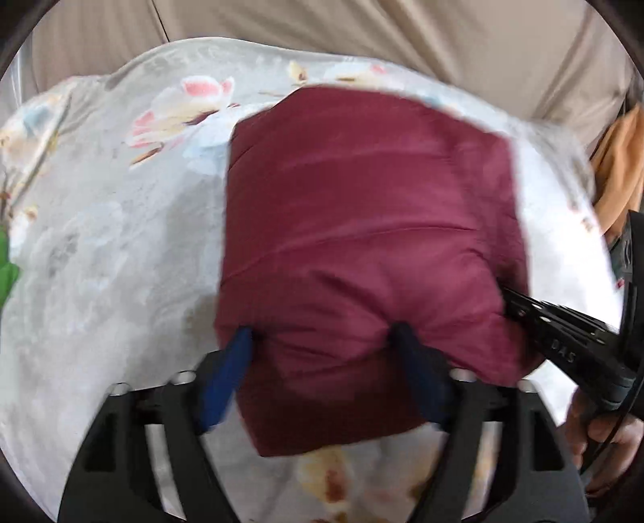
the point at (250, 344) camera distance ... 4.2 inches
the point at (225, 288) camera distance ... 5.1 inches
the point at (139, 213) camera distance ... 8.4 inches
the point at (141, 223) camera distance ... 8.1 inches
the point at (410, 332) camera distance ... 4.1 inches
